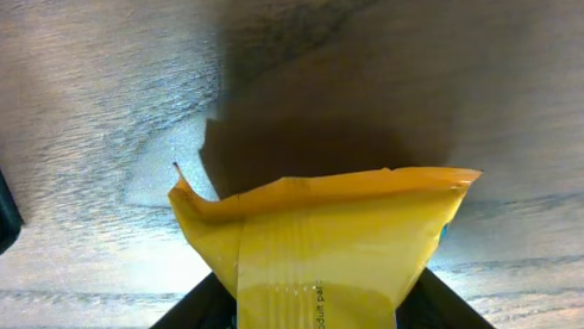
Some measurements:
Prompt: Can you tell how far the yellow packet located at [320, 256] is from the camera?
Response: 0.073 meters

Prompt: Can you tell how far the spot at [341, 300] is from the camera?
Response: 0.073 meters

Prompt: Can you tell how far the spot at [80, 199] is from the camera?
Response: 0.102 meters

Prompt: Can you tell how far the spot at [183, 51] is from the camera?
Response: 0.085 meters

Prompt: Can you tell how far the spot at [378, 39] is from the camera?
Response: 0.081 meters

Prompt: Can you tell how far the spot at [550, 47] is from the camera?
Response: 0.079 meters

